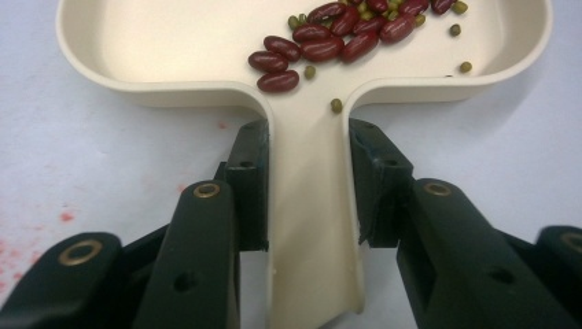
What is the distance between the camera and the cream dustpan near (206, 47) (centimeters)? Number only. 11.0
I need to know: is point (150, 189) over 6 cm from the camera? Yes
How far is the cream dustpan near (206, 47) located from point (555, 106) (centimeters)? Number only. 13.7
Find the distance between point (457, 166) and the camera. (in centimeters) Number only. 11.3
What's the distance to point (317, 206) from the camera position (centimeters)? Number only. 9.7
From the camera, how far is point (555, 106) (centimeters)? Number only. 11.6
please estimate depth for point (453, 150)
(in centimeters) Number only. 11.4
